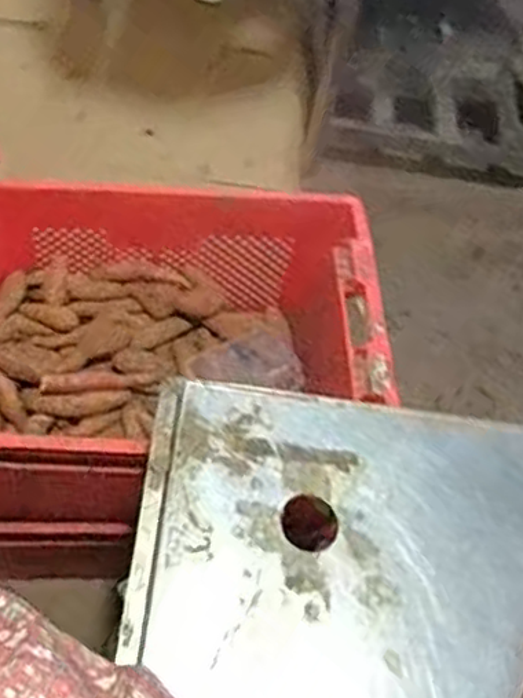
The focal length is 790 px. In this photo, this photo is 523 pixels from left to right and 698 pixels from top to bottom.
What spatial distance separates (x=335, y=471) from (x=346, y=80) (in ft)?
4.411

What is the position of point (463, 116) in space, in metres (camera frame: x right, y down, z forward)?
(0.496, -0.585, 1.977)

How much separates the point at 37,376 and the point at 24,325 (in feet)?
0.319

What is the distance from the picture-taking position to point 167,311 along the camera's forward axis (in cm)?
127.7

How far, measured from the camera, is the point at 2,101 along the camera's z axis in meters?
2.172

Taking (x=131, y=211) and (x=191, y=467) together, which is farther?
(x=131, y=211)

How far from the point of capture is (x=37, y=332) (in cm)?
124.7

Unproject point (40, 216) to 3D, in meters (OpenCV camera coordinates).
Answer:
(-0.356, -0.212, 1.227)

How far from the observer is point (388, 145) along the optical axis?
78.42 inches

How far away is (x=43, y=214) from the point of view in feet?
4.026

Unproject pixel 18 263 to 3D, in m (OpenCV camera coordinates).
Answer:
(-0.393, -0.138, 1.240)

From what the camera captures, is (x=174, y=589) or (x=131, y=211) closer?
(x=174, y=589)

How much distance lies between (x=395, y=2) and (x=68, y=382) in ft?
3.865

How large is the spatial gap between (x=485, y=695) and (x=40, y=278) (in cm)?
86.2

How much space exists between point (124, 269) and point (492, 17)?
1.157 metres

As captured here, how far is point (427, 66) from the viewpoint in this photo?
74.74 inches

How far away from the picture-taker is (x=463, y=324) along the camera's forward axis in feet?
5.854

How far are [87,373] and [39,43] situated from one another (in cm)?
142.4

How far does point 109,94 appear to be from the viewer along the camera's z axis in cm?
201.0

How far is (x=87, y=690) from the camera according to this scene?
366 mm
